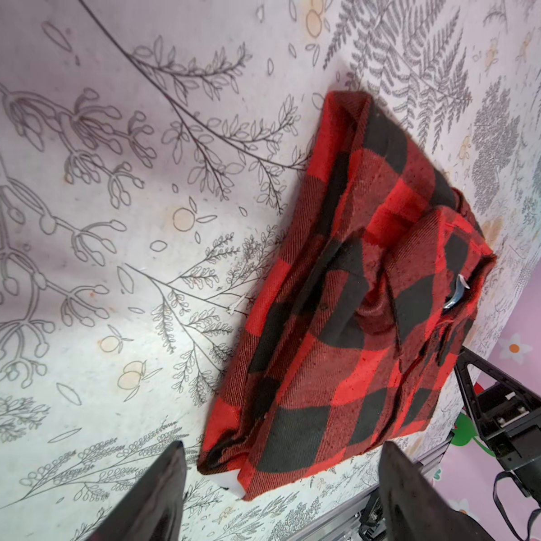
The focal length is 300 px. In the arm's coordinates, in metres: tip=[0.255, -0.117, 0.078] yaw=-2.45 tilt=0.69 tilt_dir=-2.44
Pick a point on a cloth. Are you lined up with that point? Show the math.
Cloth: at (343, 363)
Where the gripper would land, going straight down: (186, 341)
Gap right in the image ≈ 0.063 m
Gap up in the image ≈ -0.017 m
Image right, in the arm's axes = (cos(yaw), sin(yaw)) = (cos(-2.45), sin(-2.45)) = (-0.770, -0.638)
Image up, in the arm's axes = (-sin(yaw), cos(yaw)) = (0.638, -0.770)
Move = gap right * image right + gap up * image up = 0.063 * (-0.770, -0.638) + (-0.017) * (0.638, -0.770) = (-0.059, -0.027) m
New position = tip + move = (0.255, -0.117) + (-0.059, -0.027) = (0.196, -0.144) m
Length of the move = sqrt((-0.059)^2 + (-0.027)^2) = 0.065 m
Lined up (within 0.02 m)? 0.065 >= 0.02, so no
